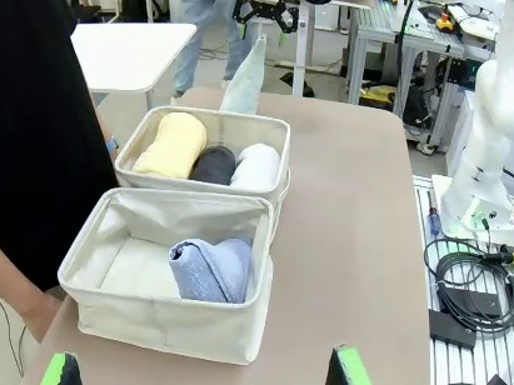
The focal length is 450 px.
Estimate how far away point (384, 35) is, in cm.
184.1
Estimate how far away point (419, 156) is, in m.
2.277
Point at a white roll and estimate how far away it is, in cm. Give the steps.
Pixel: (255, 166)
Edge pixels: (237, 163), (279, 174)
Span in the image = √((279 - 237)² + (174 - 163)²) = 43 px
Real span ≈ 8.0 cm
Distance from the camera = focal length × real span / span in the image = 450 × 8.0 / 43 = 83.7 cm
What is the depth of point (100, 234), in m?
0.743
